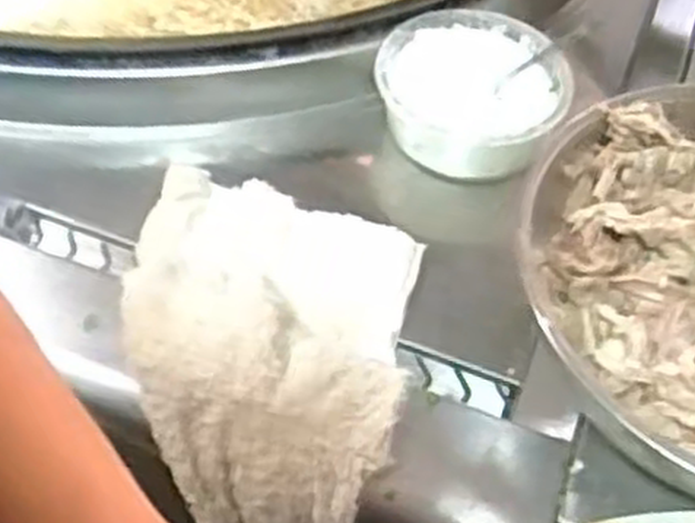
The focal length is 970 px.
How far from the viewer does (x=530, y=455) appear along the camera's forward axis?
52.0 centimetres

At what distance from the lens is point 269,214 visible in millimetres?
670

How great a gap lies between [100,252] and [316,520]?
10.31 inches

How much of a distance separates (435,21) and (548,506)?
0.35m

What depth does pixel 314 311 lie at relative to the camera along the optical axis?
62.2 centimetres

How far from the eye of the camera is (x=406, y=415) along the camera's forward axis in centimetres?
53.6

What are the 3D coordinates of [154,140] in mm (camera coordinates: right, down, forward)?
(-144, -90, 731)

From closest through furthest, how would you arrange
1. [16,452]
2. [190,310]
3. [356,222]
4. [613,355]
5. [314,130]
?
1. [16,452]
2. [613,355]
3. [190,310]
4. [356,222]
5. [314,130]

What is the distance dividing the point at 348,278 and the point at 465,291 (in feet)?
0.25

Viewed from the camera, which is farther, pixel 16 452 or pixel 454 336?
pixel 454 336

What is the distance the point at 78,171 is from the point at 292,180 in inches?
6.39

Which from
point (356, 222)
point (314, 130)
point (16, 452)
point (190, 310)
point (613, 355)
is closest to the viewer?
point (16, 452)

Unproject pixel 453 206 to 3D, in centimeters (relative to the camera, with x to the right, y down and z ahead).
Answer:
(7.6, -3.9, 68.7)

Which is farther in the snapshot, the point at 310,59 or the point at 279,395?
the point at 310,59

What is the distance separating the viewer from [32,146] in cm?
73.6

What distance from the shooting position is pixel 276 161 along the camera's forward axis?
28.65 inches

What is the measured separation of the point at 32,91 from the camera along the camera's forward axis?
72.9cm

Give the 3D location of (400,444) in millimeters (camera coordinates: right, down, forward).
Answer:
(29, 99, 528)

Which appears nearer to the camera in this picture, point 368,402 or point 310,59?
point 368,402

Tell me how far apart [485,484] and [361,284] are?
166 mm

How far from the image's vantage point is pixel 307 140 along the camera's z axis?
0.73m

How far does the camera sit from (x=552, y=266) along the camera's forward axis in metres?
0.52

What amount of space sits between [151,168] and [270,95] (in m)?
0.11
